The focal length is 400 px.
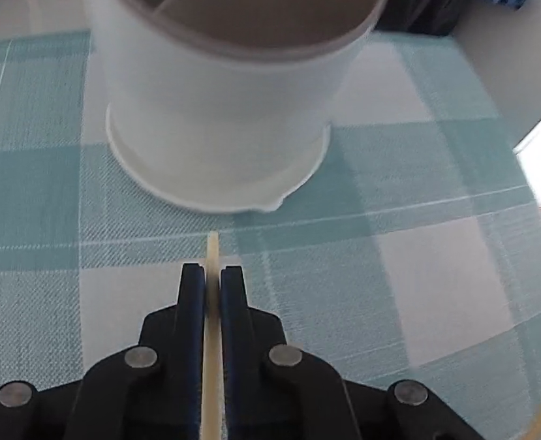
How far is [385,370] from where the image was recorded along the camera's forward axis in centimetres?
18.8

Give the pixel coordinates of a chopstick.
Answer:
[210, 421]

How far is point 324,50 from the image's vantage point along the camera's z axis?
0.12 meters

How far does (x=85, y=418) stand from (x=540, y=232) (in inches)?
11.67

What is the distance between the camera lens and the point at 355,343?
191mm

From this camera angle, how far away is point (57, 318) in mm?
166

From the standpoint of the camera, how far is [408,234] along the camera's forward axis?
22.4 centimetres

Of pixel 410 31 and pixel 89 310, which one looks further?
pixel 410 31

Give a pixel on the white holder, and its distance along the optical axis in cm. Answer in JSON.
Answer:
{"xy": [224, 115], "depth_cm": 14.2}

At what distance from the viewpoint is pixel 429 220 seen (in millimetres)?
231

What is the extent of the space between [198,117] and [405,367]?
15.7cm

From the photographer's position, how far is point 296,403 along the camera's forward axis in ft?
0.23

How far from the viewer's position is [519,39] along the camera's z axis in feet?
1.14

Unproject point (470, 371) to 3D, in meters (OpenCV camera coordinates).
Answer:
(0.114, 0.086, 0.194)

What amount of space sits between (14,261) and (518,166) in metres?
0.34

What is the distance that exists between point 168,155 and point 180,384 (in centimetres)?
11.9

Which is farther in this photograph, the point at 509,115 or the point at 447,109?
the point at 509,115

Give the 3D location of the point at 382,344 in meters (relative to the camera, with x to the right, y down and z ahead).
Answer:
(0.058, 0.063, 0.194)
